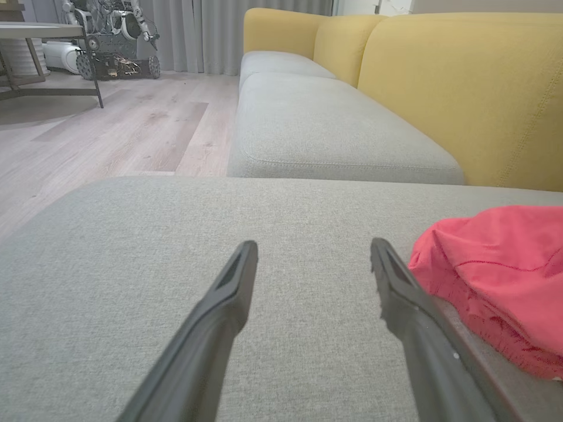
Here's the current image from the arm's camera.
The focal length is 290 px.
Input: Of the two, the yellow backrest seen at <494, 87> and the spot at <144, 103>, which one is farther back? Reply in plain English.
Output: Out of the yellow backrest seen at <494, 87> and the spot at <144, 103>, the one further from the camera is the spot at <144, 103>.
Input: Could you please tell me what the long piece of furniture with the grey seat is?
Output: It is a sofa with grey seat cushions and a yellow back.
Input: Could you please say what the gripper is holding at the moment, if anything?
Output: The gripper is not holding anything; its fingers are open and the space between them is empty.
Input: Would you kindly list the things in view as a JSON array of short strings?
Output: ["sofa", "pinkish-red cloth", "gripper fingers", "round table", "wheeled machine", "grey curtain", "wooden floor"]
